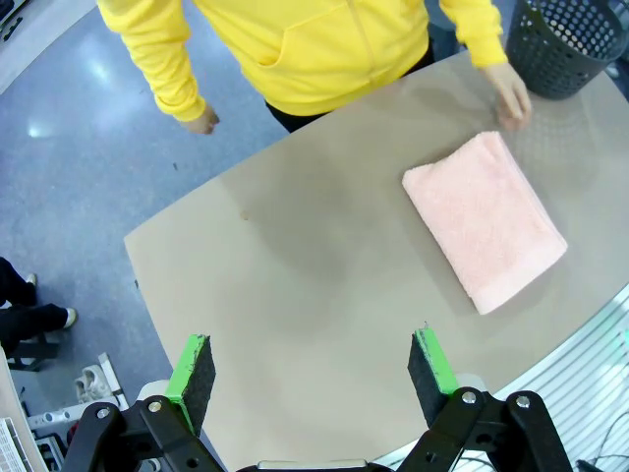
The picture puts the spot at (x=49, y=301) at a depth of 168.1 centimetres.
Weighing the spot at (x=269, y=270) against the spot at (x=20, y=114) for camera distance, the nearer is the spot at (x=269, y=270).
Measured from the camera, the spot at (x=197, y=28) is 188.7 centimetres away.
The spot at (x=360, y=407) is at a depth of 55.9 centimetres.
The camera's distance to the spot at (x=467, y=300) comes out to 56.9 centimetres.
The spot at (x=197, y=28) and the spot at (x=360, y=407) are 225.3 centimetres apart.
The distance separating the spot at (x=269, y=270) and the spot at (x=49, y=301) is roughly 184.6 centimetres.
